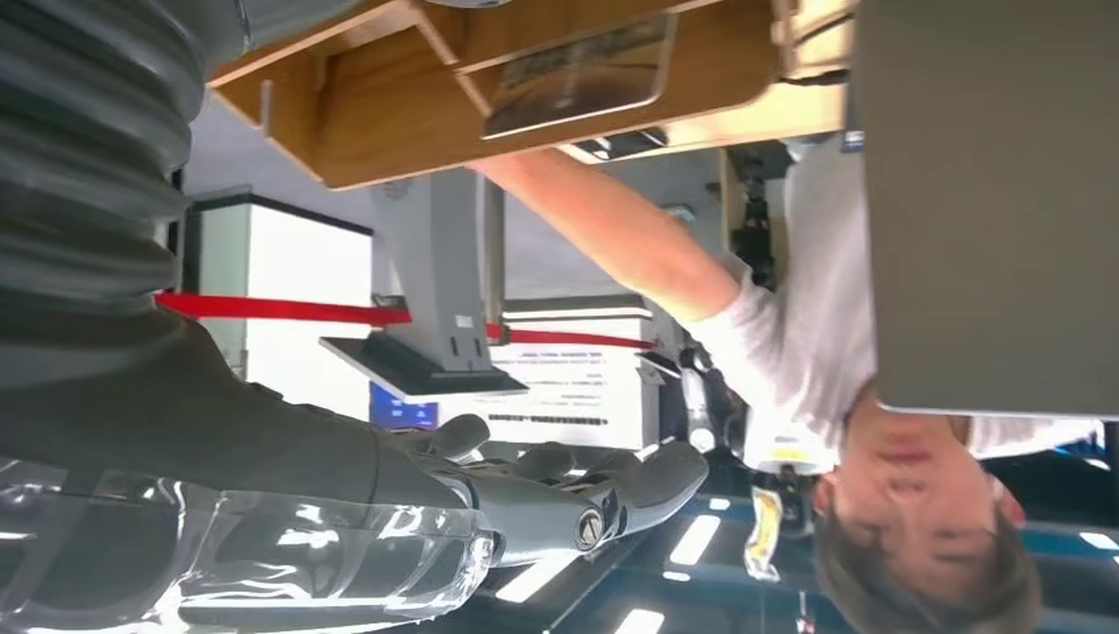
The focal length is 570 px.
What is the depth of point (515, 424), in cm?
600.7
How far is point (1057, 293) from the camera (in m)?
0.227
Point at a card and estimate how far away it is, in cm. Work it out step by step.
Position in the image: (574, 73)
Edge pixels: (489, 108), (671, 52)
Size in pixels = sqrt((671 - 489)**2 + (108 - 52)**2) = 190 px
Physical size ~ 5.5 cm
Distance = focal length * physical size / size in pixels = 570 * 5.5 / 190 = 16.5 cm
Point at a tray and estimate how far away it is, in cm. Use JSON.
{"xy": [397, 119], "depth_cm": 23.1}
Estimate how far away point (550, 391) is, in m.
5.927
